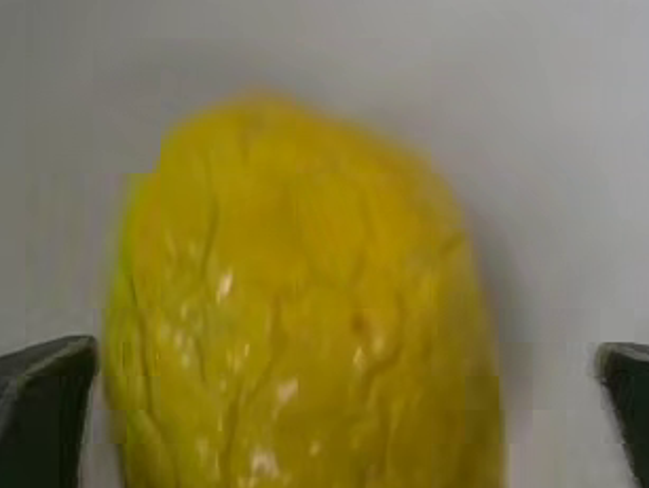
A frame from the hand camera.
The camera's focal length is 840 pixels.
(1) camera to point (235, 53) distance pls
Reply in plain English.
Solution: The camera sees point (235, 53) at a depth of 5.3 inches.
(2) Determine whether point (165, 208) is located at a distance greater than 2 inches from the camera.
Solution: yes
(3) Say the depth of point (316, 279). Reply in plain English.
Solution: Point (316, 279) has a depth from the camera of 3.4 inches.
